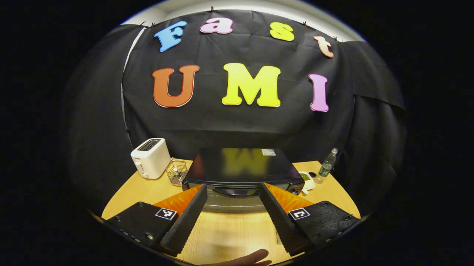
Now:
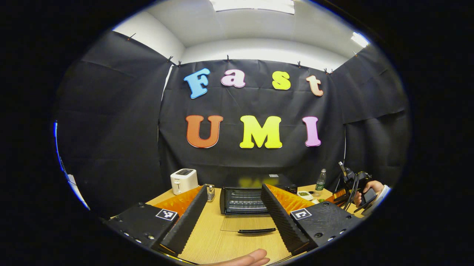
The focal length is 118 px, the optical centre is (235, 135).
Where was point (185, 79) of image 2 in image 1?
[155, 35]
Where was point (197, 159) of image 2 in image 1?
[167, 123]
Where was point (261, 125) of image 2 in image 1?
[253, 76]
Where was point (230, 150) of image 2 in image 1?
[210, 107]
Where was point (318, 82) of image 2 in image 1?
[328, 44]
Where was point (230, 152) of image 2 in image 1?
[209, 111]
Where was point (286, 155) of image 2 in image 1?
[285, 118]
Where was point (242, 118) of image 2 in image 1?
[226, 66]
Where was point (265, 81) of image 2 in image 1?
[261, 29]
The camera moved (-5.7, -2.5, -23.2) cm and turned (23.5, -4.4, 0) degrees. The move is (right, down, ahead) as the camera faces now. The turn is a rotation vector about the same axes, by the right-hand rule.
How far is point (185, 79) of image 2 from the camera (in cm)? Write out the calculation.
Same point in image 1: (155, 35)
Lens distortion: too large to triangulate
Estimated depth ≈ 92.4 cm
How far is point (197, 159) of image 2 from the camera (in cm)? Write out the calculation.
Same point in image 1: (167, 123)
Lens distortion: too large to triangulate
Estimated depth ≈ 85.8 cm
